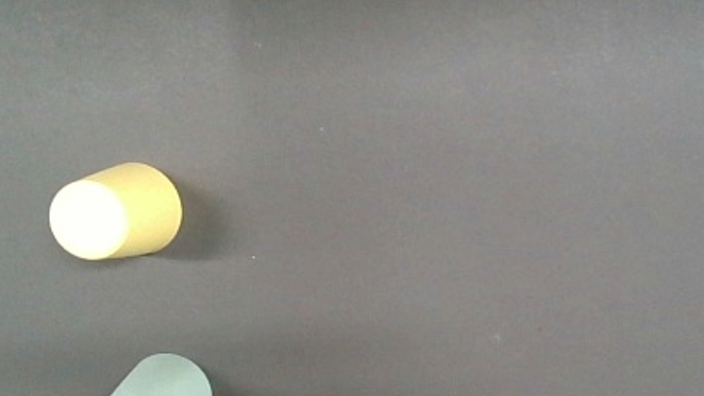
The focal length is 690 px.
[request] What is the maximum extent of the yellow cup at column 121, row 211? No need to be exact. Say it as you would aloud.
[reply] ten centimetres
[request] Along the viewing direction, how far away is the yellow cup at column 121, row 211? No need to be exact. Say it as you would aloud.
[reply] forty-nine centimetres
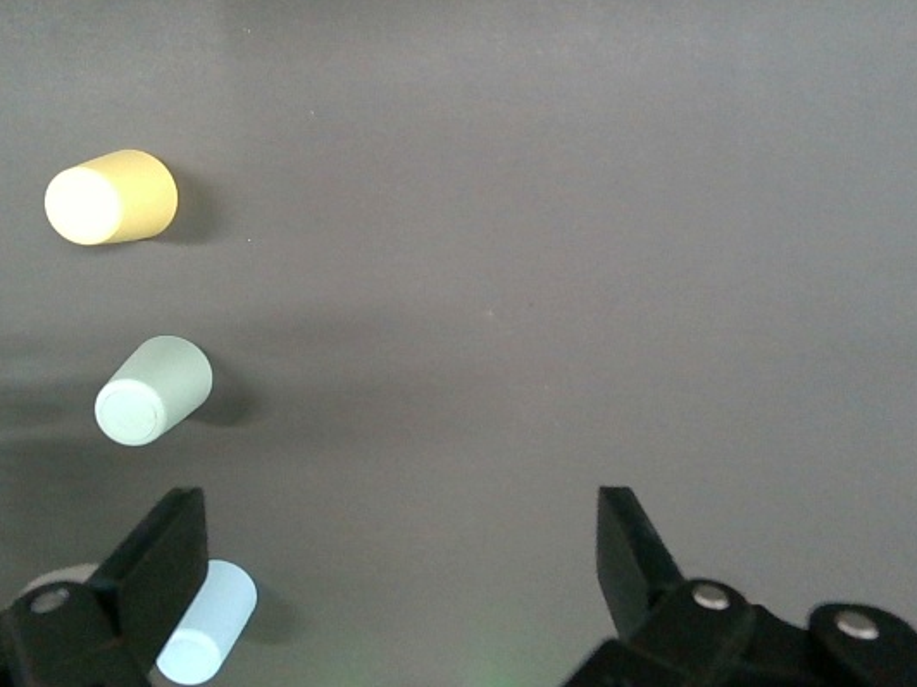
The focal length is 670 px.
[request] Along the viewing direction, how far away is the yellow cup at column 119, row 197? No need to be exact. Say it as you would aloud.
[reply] forty-nine centimetres
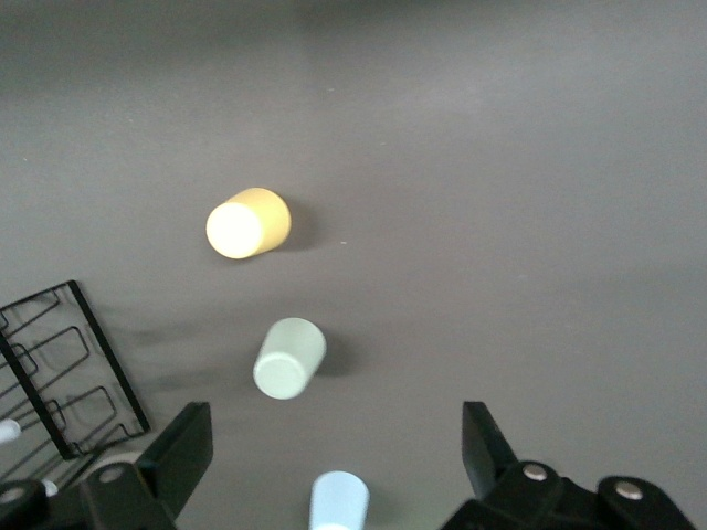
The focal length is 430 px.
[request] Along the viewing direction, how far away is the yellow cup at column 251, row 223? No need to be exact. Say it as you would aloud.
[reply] forty-two centimetres
